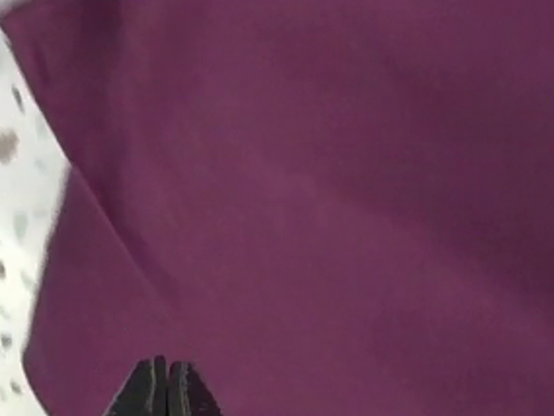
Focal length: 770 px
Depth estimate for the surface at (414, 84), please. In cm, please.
17.8 cm
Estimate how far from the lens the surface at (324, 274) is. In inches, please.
7.7 in
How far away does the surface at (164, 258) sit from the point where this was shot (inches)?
8.9 in
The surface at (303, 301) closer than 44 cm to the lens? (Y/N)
Y
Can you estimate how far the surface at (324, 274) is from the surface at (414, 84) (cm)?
5.1 cm
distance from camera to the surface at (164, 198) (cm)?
21.9 cm
